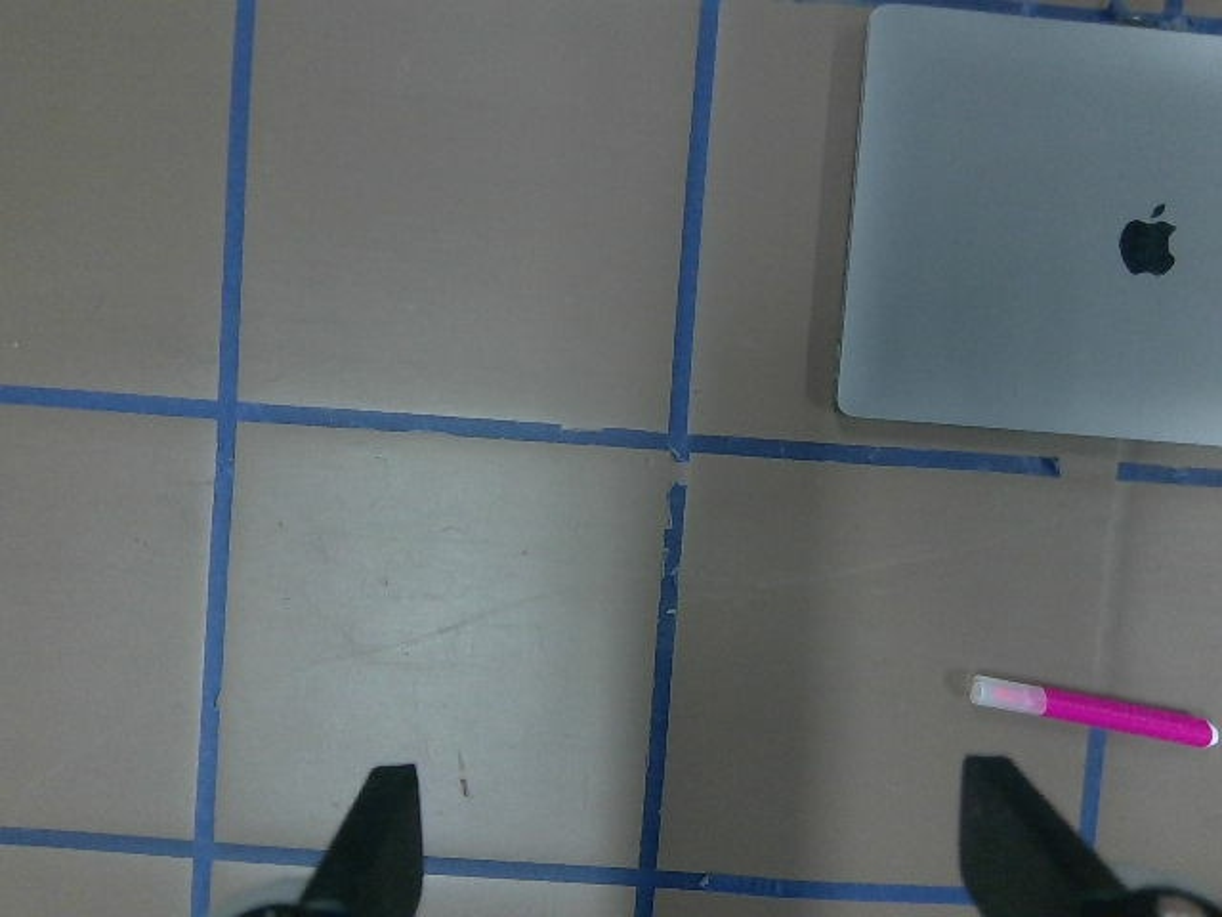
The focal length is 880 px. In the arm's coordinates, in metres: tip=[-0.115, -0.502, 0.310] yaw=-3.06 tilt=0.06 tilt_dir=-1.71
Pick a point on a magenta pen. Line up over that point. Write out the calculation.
Magenta pen: at (990, 692)
Spot straight below the gripper: (631, 543)
Gap right in the image ≈ 0.191 m
Gap up in the image ≈ -0.081 m
Image right, in the arm's axes = (cos(yaw), sin(yaw)) = (cos(-3.06), sin(-3.06)) = (-0.997, -0.082)
Image up, in the arm's axes = (-sin(yaw), cos(yaw)) = (0.082, -0.997)
Move = gap right × image right + gap up × image up = 0.191 × (-0.997, -0.082) + (-0.081) × (0.082, -0.997) = (-0.197, 0.065) m
New position = tip + move = (-0.115, -0.502) + (-0.197, 0.065) = (-0.312, -0.437) m
Length of the move = √((-0.197)² + 0.065²) = 0.207 m
Lined up before moving (within 0.02 m)? 0.207 ≥ 0.02, so no
